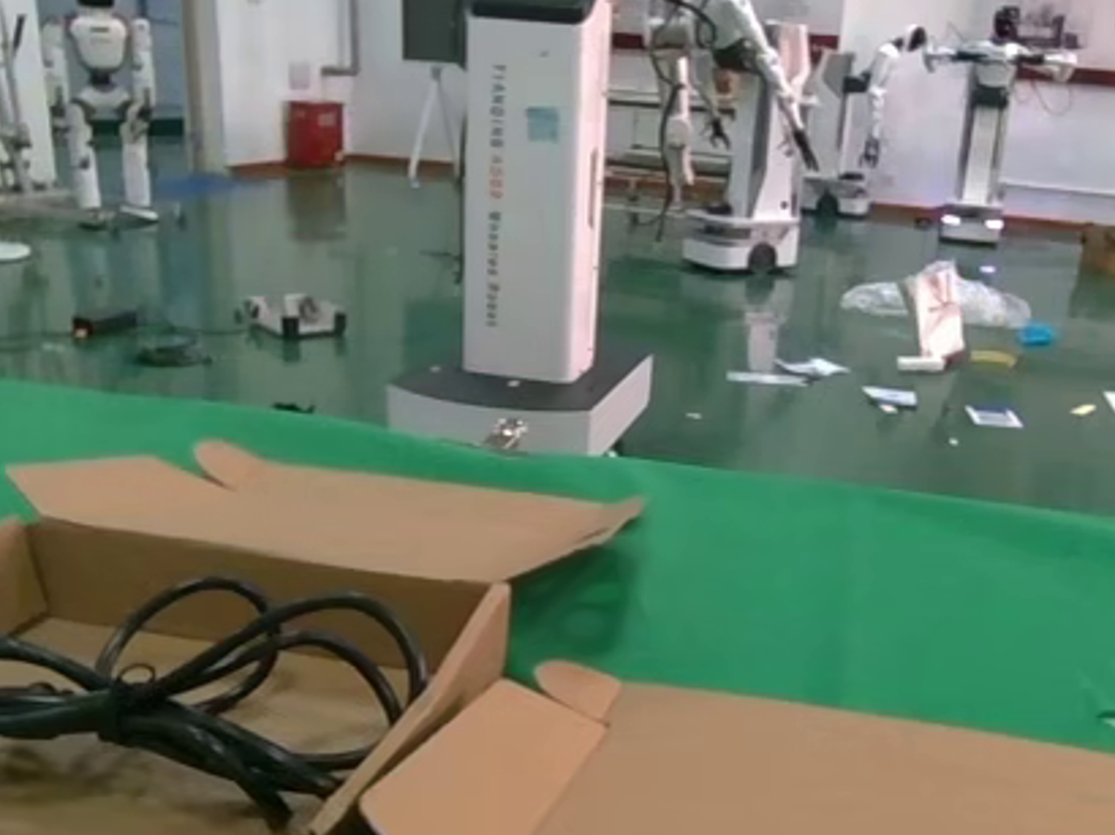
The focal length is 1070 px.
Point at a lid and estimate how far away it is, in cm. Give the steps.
Location: (341, 518)
Opposite edges: (17, 468), (583, 546)
Size in pixels = sqrt((583 - 17)**2 + (546 - 468)**2) = 571 px
True size ~ 30.5 cm
Distance = focal length * true size / size in pixels = 1070 * 30.5 / 571 = 57.2 cm
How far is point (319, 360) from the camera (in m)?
3.664
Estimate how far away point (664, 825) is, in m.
0.373
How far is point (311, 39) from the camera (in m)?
6.541
